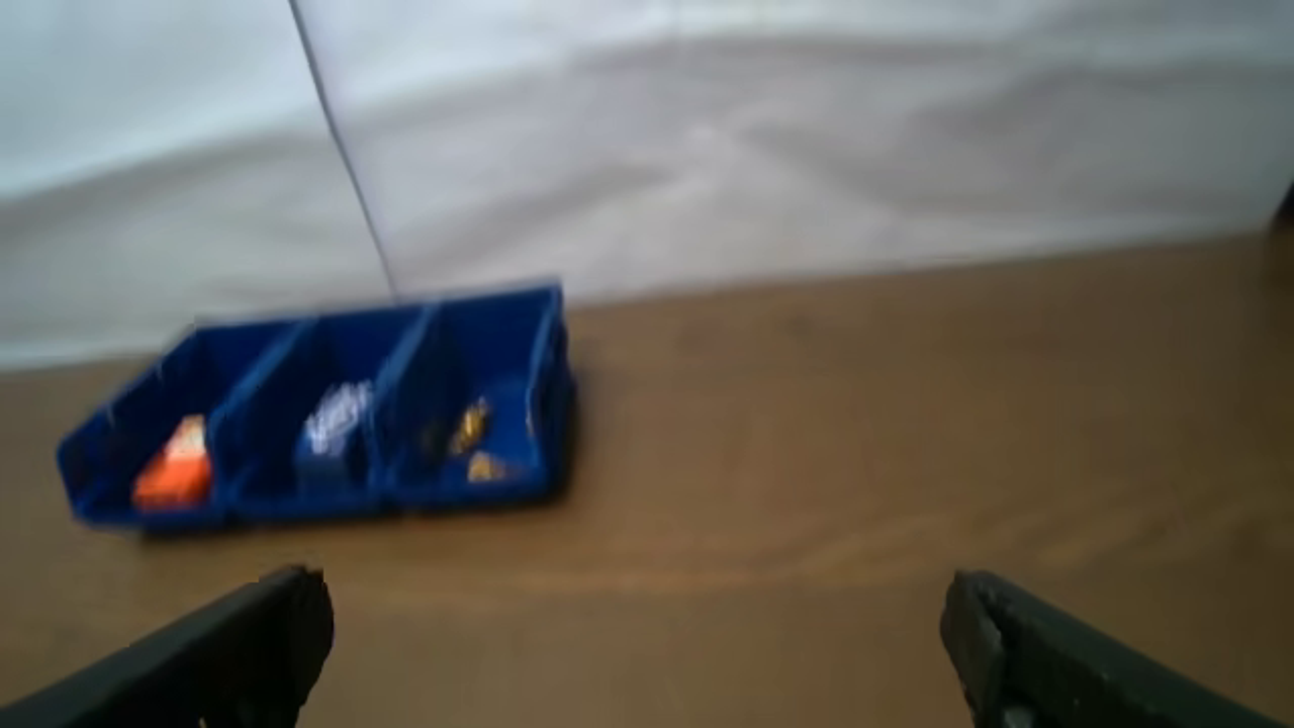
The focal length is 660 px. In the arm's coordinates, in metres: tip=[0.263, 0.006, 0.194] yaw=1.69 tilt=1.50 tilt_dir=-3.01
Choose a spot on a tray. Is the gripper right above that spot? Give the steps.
Tray: at (486, 486)
Going straight down, the gripper lands: below the image
Offset right in the image ~ -0.122 m
Offset up in the image ~ 0.221 m
Image right, in the arm's axes = (cos(yaw), sin(yaw)) = (cos(1.69), sin(1.69)) = (-0.119, 0.993)
Image up, in the arm's axes = (-sin(yaw), cos(yaw)) = (-0.993, -0.119)
Move = offset right * image right + offset up * image up = -0.122 * (-0.119, 0.993) + 0.221 * (-0.993, -0.119) = (-0.205, -0.147) m
Target = tip + move = (0.263, 0.006) + (-0.205, -0.147) = (0.058, -0.141) m
Distance to move = sqrt((-0.205)**2 + (-0.147)**2) = 0.252 m
Lined up (within 0.02 m)? 0.252 >= 0.02, so no
